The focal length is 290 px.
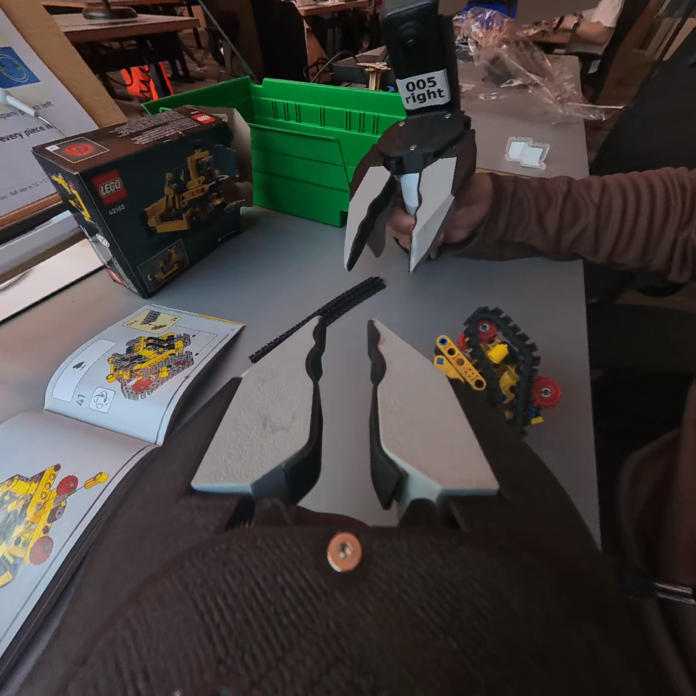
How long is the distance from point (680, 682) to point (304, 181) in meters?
0.509

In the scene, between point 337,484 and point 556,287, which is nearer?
point 337,484

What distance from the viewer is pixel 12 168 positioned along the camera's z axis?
9.09 inches

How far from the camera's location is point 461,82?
0.690 metres

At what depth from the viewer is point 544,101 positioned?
479 mm

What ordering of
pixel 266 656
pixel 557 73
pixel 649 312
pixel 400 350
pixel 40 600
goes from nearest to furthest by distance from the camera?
pixel 266 656
pixel 400 350
pixel 40 600
pixel 649 312
pixel 557 73

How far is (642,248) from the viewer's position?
11.52 inches

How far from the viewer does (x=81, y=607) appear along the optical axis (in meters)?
0.047

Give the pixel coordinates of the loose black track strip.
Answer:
(324, 311)

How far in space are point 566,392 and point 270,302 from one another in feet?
0.877

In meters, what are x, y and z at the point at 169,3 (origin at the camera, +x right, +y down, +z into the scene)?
(-2.067, -3.997, 3.387)

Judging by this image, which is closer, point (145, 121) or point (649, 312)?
point (145, 121)

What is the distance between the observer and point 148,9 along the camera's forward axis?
3.313 meters

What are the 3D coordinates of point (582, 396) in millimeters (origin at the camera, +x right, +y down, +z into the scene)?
(181, 38, 225)

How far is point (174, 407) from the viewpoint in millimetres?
202

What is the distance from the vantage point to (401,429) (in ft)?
0.252

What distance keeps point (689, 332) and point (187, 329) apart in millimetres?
527

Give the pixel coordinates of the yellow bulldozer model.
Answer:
(497, 365)

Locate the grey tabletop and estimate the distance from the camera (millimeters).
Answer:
(286, 248), 350 millimeters

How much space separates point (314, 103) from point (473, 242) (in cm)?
36.4
